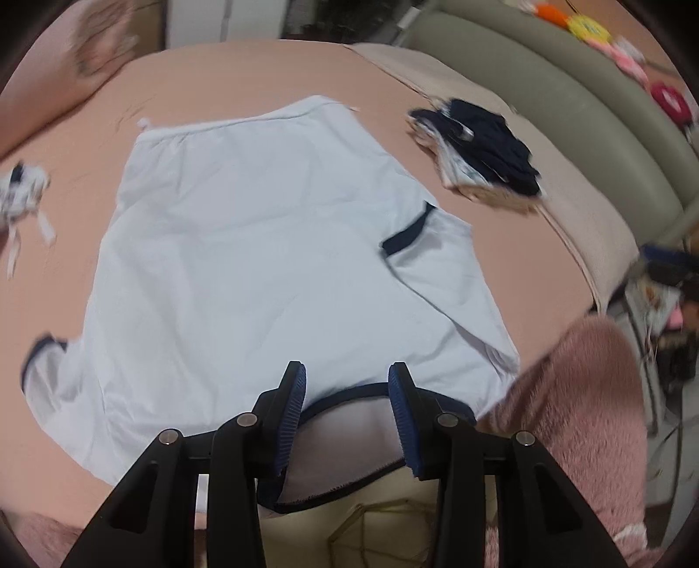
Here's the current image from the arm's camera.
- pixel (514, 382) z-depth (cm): 25.8
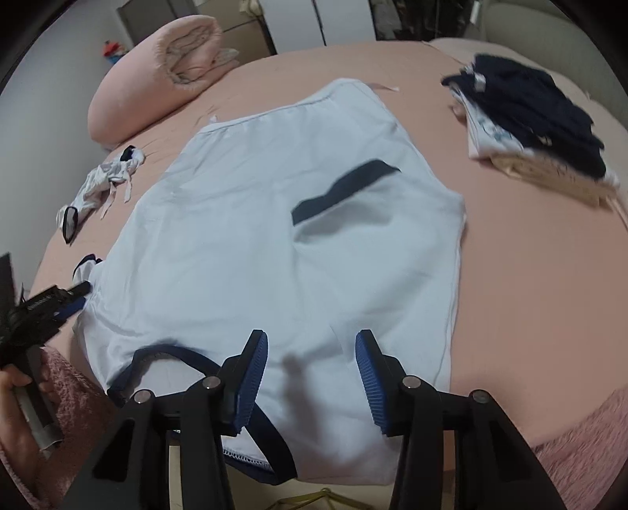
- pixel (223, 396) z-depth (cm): 6.9
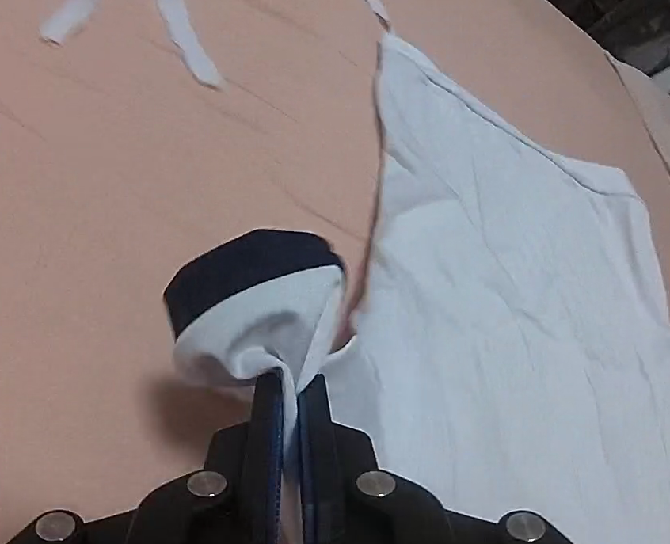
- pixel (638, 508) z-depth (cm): 24.7
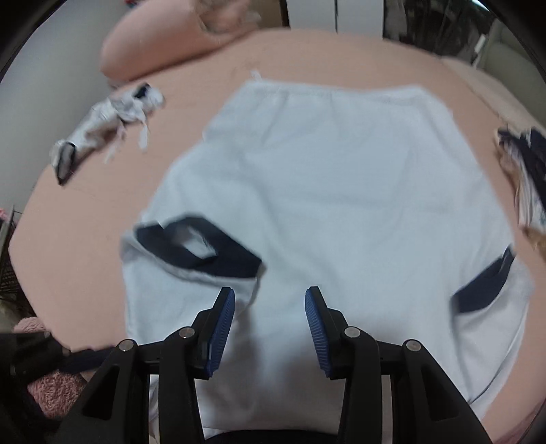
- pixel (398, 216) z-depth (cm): 16.3
